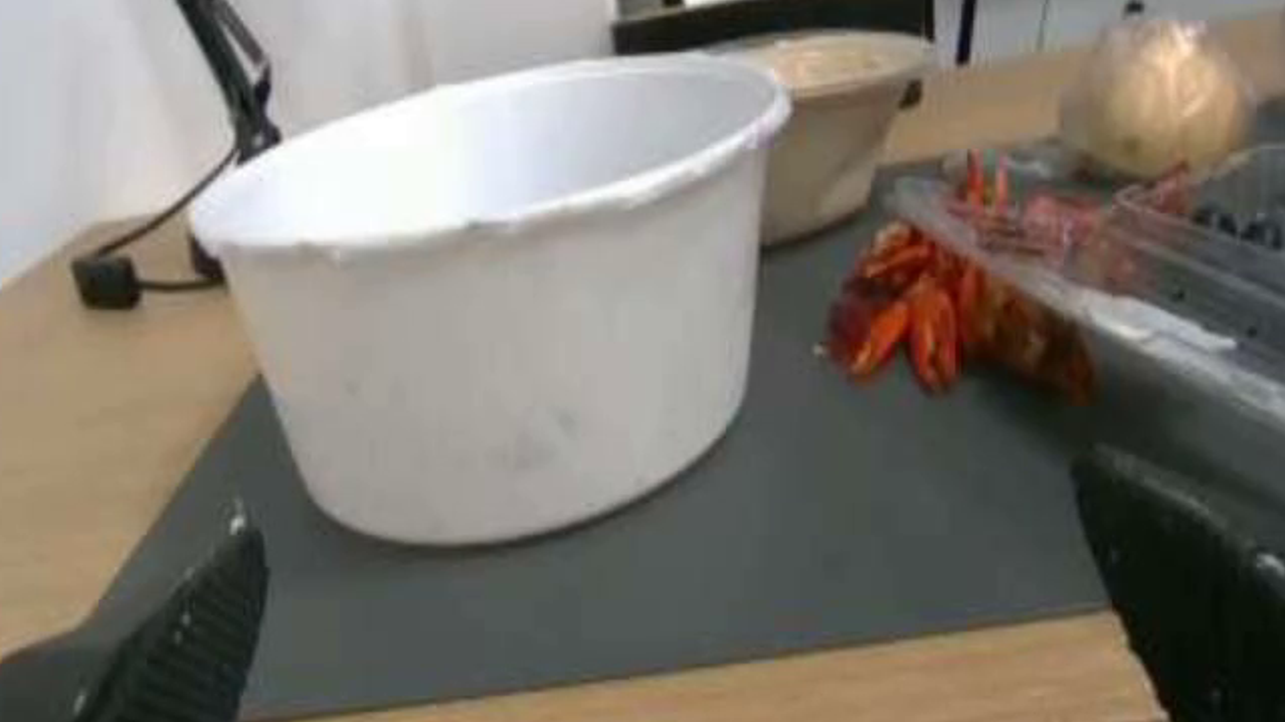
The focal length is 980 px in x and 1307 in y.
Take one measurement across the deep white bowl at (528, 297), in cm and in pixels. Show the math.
Physical size ≈ 17.9 cm
Opposite edges: (266, 385), (758, 221)
Size in the image = sqrt((758 - 266)^2 + (385 - 221)^2) = 519 px
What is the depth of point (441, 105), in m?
0.479
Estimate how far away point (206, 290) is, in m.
0.655
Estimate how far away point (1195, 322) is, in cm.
34.0
